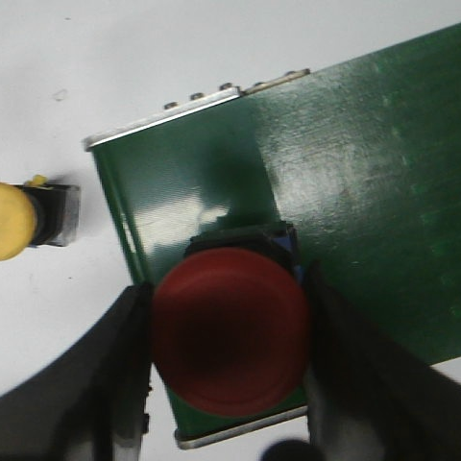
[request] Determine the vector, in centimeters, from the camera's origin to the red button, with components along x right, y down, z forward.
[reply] (0.1, 2.5, 11.1)
